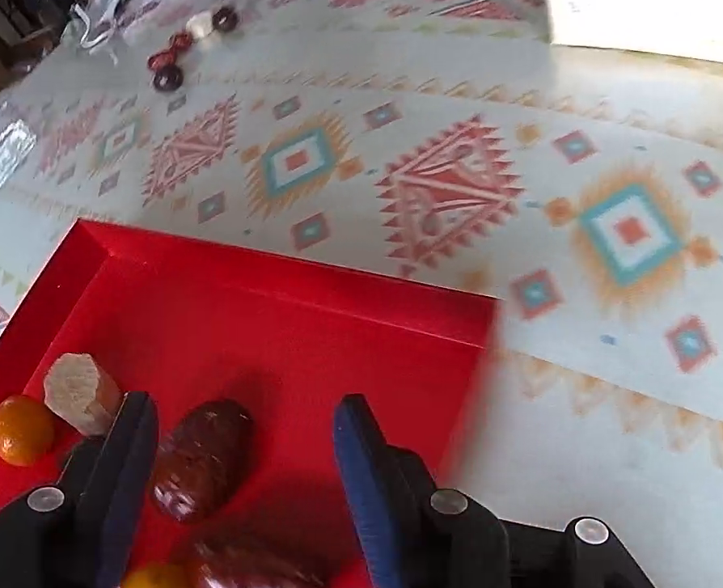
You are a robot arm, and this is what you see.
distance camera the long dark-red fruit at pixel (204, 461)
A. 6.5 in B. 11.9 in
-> A. 6.5 in
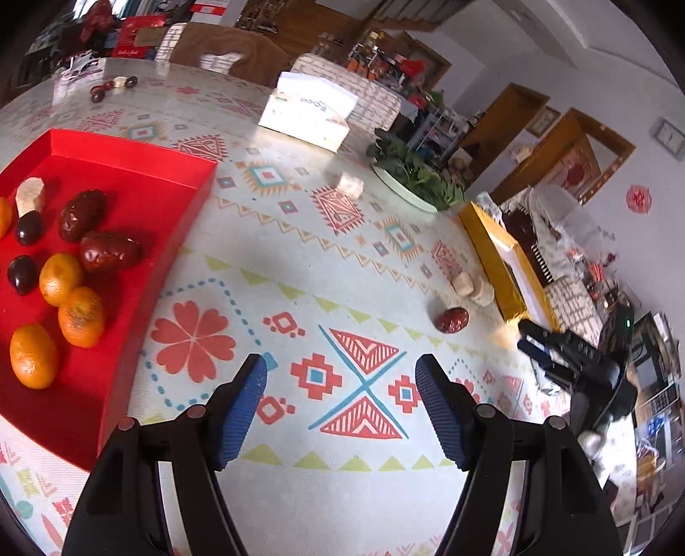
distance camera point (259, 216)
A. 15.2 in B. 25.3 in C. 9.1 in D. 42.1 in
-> C. 9.1 in
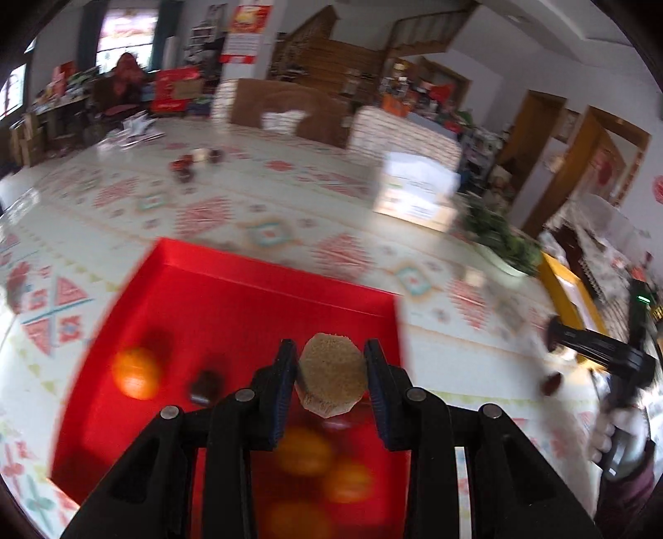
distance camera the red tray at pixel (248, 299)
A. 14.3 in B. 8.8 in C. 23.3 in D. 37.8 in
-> B. 8.8 in
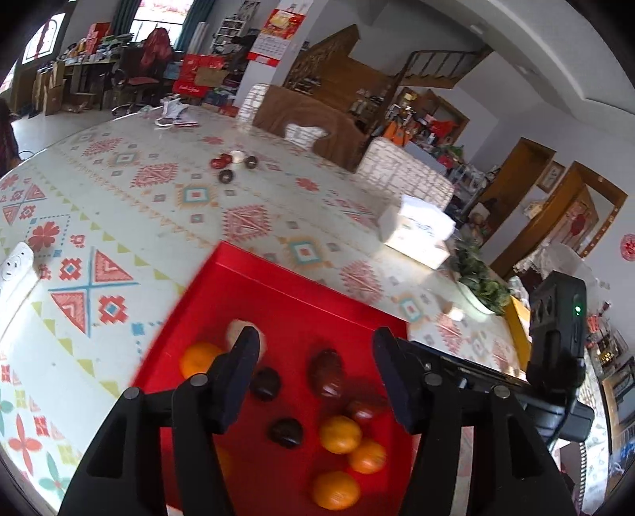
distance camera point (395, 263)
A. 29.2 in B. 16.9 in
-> B. 16.9 in
